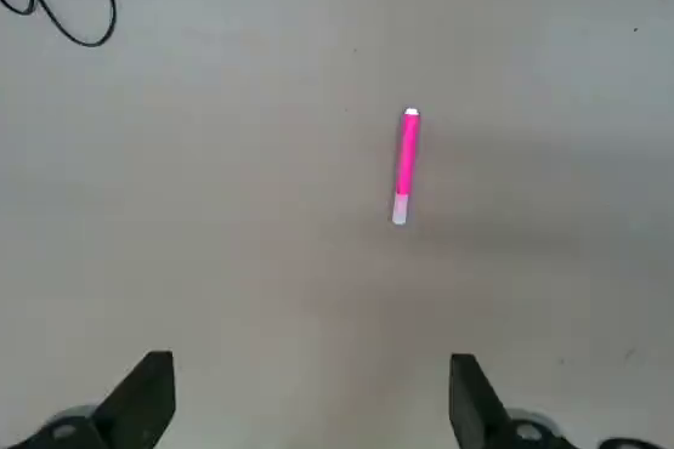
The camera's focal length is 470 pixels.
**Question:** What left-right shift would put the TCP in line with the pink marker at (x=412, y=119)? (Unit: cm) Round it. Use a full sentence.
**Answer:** Relative to the jaws, the side-to-side position of the pink marker is 8 cm to the right.

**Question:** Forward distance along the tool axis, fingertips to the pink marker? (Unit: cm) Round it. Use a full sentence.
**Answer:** The fingertips would come level with the pink marker after a forward move of 38 cm.

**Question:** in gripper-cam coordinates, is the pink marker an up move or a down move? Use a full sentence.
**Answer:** Seen from the hand camera, aiming at the pink marker calls for a shift up.

